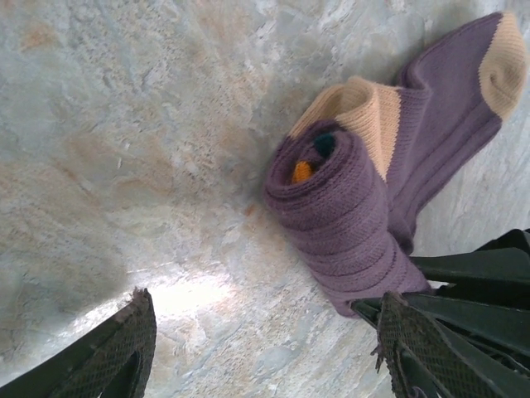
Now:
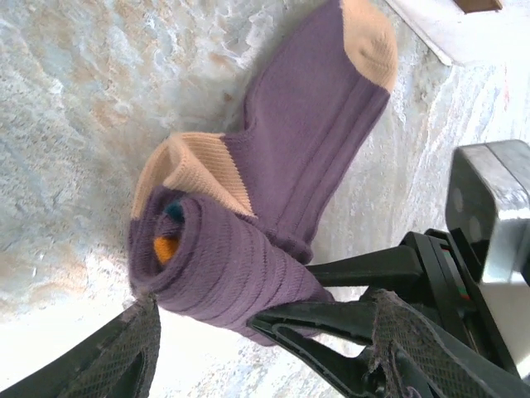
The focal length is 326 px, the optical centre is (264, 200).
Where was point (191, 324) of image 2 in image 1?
[270, 251]
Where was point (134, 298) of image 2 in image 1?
[217, 212]
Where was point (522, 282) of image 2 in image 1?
out of view
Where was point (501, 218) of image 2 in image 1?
out of view
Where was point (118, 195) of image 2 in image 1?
[208, 86]
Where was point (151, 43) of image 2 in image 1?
out of view
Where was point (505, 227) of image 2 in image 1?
out of view
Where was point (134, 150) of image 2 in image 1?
[228, 35]
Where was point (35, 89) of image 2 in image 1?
out of view
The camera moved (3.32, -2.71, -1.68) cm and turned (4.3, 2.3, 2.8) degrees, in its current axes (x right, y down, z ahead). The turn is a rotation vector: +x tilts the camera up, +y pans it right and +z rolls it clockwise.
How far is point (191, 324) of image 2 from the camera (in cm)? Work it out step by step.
Same point in image 1: (270, 251)
Lens distortion: small
With the camera's turn undone = (270, 251) rotated by (-4.3, -2.3, -2.8) degrees = (260, 276)
Disparity in x = 260 − 191 = 69 px
Pixels from centre = 260 − 264 = -4 px
Depth = (focal length × move right − pixels from centre × move ahead) ÷ disparity = (326 × 3.32 − (-4) × (-1.68)) ÷ 69 = (1082.32 − 6.72) ÷ 69 = 1075.6 ÷ 69 = 15.6 cm
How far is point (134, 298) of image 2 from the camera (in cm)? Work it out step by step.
Same point in image 1: (217, 212)
Lens distortion: small
With the camera's turn undone = (217, 212) rotated by (-4.3, -2.3, -2.8) degrees = (204, 239)
Disparity in x = 204 − 134 = 70 px
Pixels from centre = 204 − 264 = -60 px
Depth = (focal length × move right − pixels from centre × move ahead) ÷ disparity = (326 × 3.32 − (-60) × (-1.68)) ÷ 70 = (1082.32 − 100.8) ÷ 70 = 981.52 ÷ 70 = 14.0 cm
